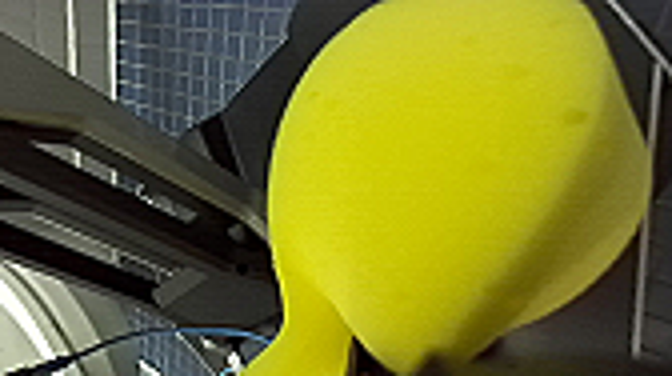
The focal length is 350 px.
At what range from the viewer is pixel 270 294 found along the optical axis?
0.263 meters

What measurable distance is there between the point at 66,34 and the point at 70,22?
33 millimetres

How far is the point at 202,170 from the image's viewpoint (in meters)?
0.247

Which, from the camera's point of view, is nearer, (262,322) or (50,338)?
(262,322)

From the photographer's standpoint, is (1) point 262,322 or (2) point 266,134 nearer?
(1) point 262,322

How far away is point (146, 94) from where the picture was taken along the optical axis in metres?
0.960

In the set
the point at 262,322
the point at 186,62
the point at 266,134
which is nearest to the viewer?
the point at 262,322

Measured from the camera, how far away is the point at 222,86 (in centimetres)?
81.1

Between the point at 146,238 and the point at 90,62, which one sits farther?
the point at 90,62

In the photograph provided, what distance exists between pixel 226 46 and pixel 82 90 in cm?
63.6

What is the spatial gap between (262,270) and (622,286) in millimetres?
257

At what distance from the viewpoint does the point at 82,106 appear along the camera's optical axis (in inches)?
8.12

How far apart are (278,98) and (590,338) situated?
40.8 cm

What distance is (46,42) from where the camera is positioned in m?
0.881

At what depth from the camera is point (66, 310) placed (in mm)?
528

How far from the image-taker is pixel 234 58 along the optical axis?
778mm

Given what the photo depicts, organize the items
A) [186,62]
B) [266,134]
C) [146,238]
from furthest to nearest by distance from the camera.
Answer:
1. [186,62]
2. [266,134]
3. [146,238]

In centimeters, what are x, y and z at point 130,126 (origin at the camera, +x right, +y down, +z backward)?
(-12.6, -4.2, -22.3)

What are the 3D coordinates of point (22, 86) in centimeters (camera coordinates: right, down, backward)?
(-16.4, -5.7, -18.7)

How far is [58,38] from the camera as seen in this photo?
0.898 metres

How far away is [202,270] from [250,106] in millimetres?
317

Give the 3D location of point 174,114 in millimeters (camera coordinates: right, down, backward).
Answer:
(-400, -203, -914)

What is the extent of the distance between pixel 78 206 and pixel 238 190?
100 mm
